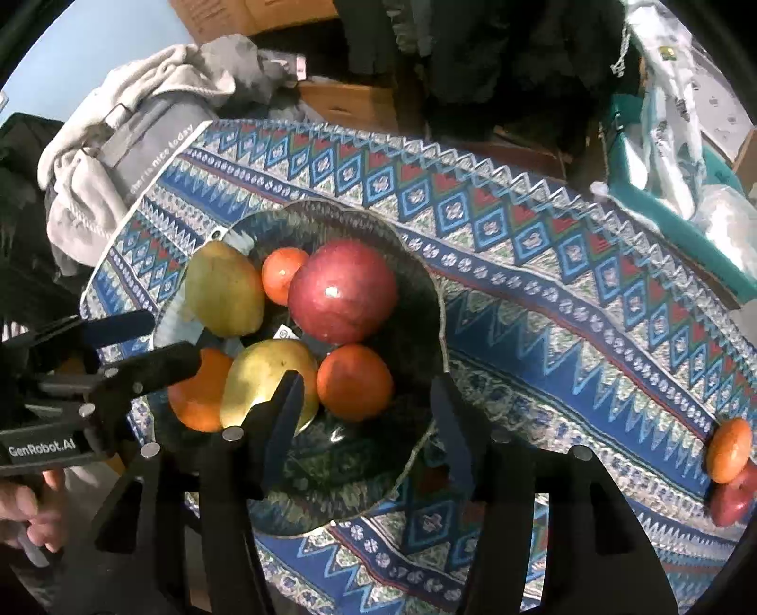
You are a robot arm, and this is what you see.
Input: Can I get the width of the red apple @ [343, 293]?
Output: The true width of the red apple @ [343, 293] is 6.7 cm.
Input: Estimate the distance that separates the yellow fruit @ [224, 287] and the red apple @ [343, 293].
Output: Measured in 3D, the distance from the yellow fruit @ [224, 287] to the red apple @ [343, 293] is 9.4 cm.
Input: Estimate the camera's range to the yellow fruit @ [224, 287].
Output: The estimated depth of the yellow fruit @ [224, 287] from the camera is 19.3 cm.
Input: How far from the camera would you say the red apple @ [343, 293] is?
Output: Relative to the camera, the red apple @ [343, 293] sits at a depth of 16.2 cm.
